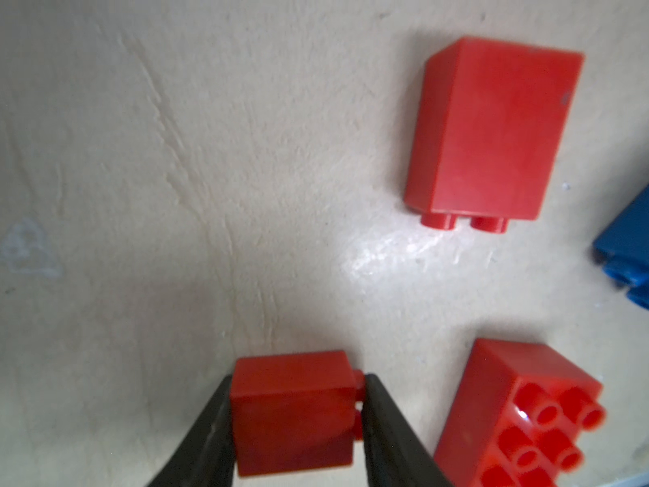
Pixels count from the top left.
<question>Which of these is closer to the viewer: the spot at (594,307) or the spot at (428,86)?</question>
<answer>The spot at (428,86).</answer>
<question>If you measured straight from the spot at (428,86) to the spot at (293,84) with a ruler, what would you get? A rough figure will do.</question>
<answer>4 centimeters.</answer>
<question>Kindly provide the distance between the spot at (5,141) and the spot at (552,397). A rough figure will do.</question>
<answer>17 centimeters.</answer>
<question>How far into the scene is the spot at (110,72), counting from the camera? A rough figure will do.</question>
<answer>6 centimeters.</answer>
